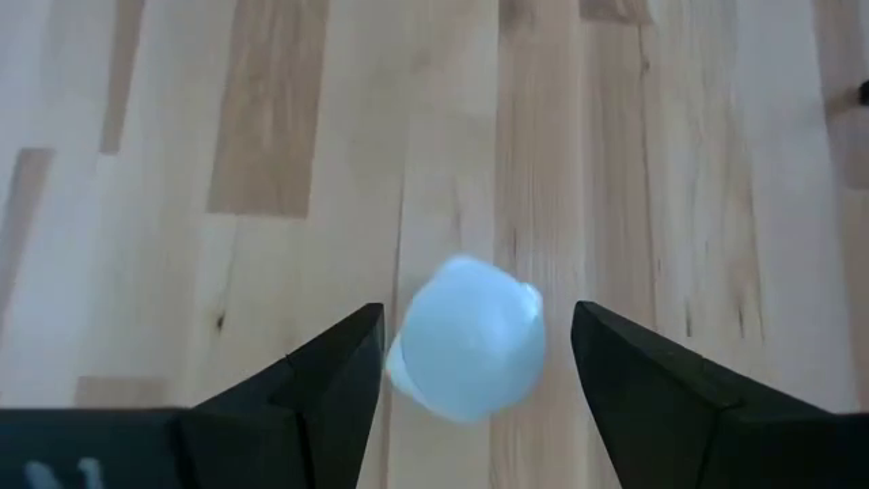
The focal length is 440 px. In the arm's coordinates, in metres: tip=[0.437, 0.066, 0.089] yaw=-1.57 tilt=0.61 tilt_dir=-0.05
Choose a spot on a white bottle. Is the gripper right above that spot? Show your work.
White bottle: pixel (466, 357)
Where the gripper would land: (478, 326)
Offset right in the picture ≈ -0.003 m
Offset up in the picture ≈ -0.008 m
Picture right, in the arm's axes = (cos(yaw), sin(yaw)) = (cos(-1.57), sin(-1.57)) = (0.001, -1.000)
Picture up, in the arm's axes = (-sin(yaw), cos(yaw)) = (1.000, 0.001)
Move = offset right · picture right + offset up · picture up = -0.003 · (0.001, -1.000) + (-0.008) · (1.000, 0.001) = (-0.008, 0.003) m
Target = tip + move = (0.437, 0.066) + (-0.008, 0.003) = (0.429, 0.069) m
Length of the move = √((-0.008)² + 0.003²) = 0.009 m
Lined up (within 0.02 m)? 0.009 < 0.02, so yes
